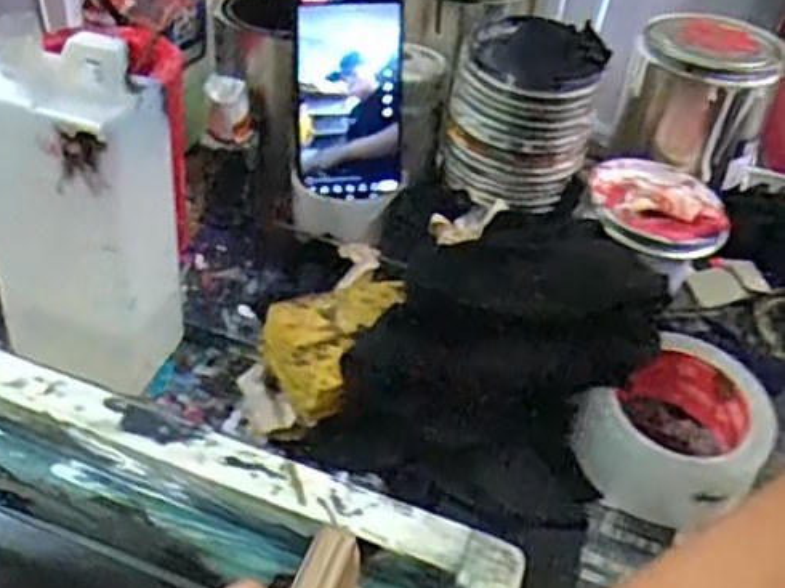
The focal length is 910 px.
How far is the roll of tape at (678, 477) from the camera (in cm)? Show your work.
Edge pixels: (599, 498), (755, 377)
Real span ≈ 11.3 cm
Span in the image = √((755 - 599)² + (498 - 377)²) = 197 px
Distance from the camera = focal length · real span / span in the image = 910 · 11.3 / 197 = 52.2 cm
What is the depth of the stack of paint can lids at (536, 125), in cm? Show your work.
Edge pixels: (536, 15), (493, 205)
Real span ≈ 14.6 cm
Span in the image = √((536 - 493)² + (205 - 15)²) = 195 px
Distance from the camera = focal length · real span / span in the image = 910 · 14.6 / 195 = 68.1 cm
